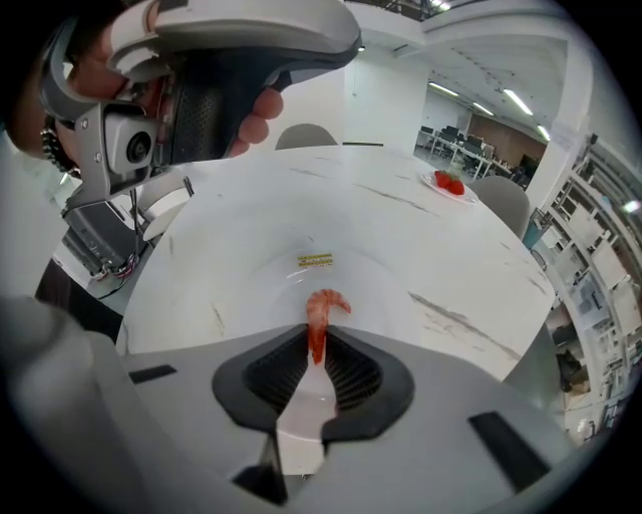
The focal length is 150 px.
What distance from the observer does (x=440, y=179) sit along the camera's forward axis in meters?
0.270

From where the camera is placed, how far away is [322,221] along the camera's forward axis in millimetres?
216

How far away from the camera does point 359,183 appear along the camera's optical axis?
0.292 meters

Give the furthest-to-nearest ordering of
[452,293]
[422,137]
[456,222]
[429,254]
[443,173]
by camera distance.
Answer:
[422,137]
[443,173]
[456,222]
[429,254]
[452,293]

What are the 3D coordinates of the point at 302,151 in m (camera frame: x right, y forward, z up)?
(-0.064, 0.473, 0.363)

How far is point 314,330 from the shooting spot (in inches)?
4.10

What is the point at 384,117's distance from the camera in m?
2.967

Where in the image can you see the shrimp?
(327, 303)

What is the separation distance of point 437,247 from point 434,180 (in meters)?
0.249

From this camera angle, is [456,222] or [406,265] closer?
[406,265]

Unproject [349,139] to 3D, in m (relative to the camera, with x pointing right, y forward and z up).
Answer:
(0.786, 3.500, 3.118)

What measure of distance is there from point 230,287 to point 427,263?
23.5cm

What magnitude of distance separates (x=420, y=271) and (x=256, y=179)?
0.376 m

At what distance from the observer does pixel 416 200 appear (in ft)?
0.820

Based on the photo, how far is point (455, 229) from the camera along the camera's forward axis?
0.651 feet

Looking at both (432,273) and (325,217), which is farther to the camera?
(325,217)

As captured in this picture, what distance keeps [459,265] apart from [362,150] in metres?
0.504

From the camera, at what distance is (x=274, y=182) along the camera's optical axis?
1.008ft

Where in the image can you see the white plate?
(277,298)
